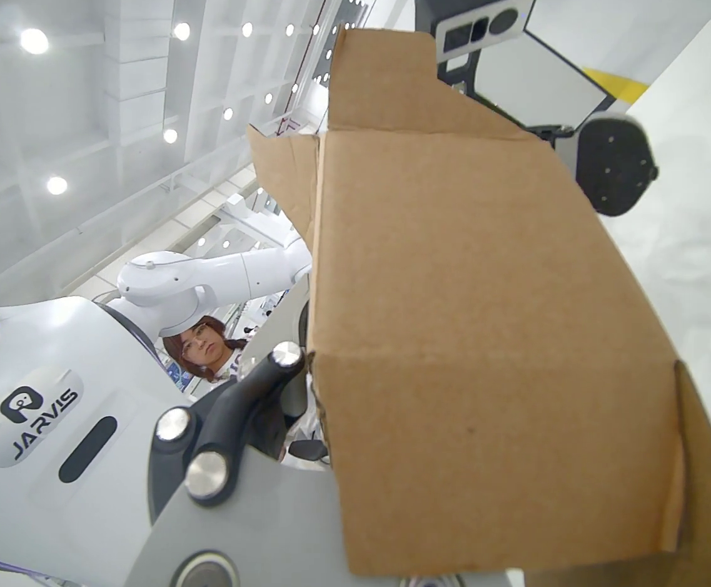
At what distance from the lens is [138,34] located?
3.23m

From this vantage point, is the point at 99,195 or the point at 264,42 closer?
the point at 99,195

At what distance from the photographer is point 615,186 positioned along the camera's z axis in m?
0.17

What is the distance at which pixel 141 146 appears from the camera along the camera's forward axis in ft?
13.88

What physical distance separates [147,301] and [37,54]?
4518mm

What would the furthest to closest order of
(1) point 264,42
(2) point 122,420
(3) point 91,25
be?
(1) point 264,42
(3) point 91,25
(2) point 122,420

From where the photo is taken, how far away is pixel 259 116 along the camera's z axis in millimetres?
6145

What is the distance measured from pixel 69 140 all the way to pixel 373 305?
532.2 centimetres

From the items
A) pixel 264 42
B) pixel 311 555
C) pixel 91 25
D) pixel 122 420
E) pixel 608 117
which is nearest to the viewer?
pixel 311 555

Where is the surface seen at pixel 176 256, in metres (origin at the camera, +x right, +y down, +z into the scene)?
(-0.310, -0.063, 0.487)

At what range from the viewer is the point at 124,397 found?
328 mm

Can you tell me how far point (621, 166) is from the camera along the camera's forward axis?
0.522 ft

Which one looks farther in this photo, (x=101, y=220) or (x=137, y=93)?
(x=101, y=220)

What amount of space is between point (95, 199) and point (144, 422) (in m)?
5.45

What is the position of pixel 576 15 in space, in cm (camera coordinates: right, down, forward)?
(140.1, -172.5, 166.1)

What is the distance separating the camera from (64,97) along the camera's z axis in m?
2.97

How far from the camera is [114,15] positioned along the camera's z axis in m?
2.87

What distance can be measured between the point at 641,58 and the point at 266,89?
6573 mm

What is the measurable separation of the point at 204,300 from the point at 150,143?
5.46 metres

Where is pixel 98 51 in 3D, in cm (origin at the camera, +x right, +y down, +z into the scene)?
(-314.6, -296.0, 298.2)

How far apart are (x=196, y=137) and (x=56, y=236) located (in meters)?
2.80

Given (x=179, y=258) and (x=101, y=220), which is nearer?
(x=179, y=258)

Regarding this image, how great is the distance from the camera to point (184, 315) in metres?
0.50
